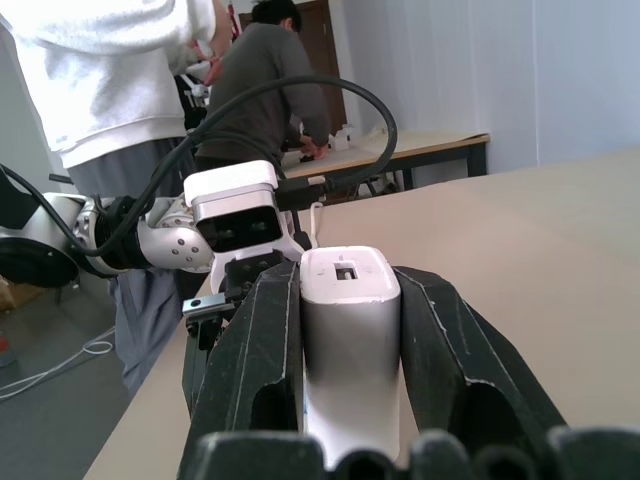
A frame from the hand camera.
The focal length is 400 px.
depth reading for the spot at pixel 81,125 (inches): 34
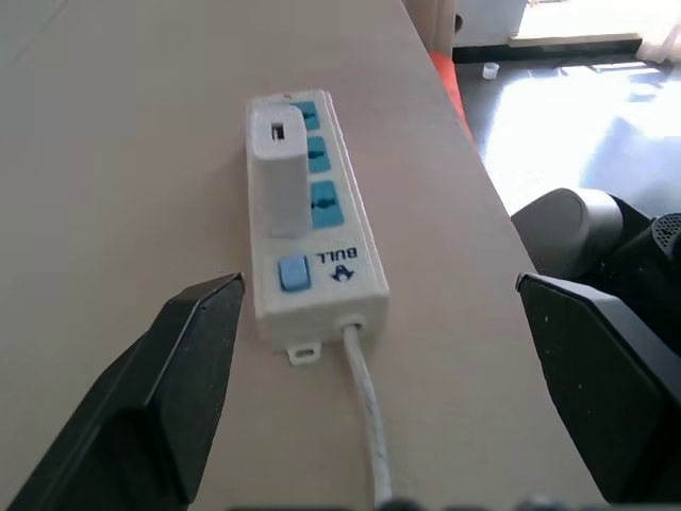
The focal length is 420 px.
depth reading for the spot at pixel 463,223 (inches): 10
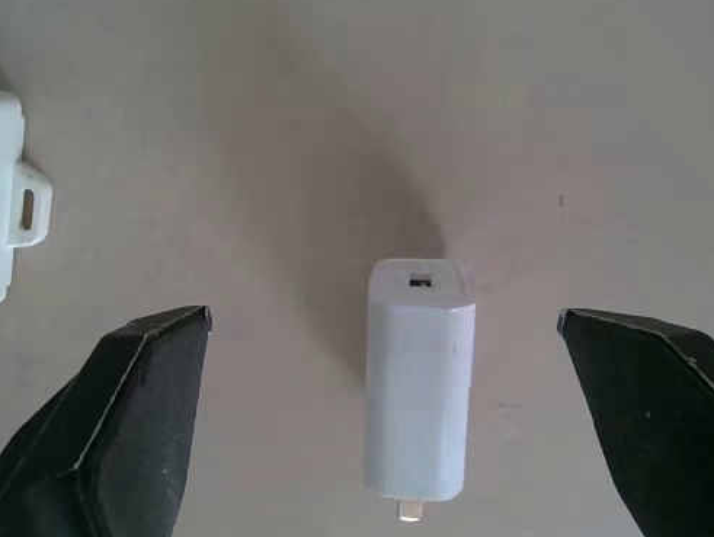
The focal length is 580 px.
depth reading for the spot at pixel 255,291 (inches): 7
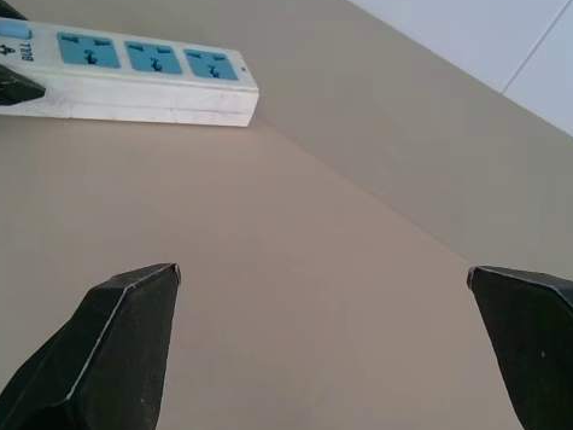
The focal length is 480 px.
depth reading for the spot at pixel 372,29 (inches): 28
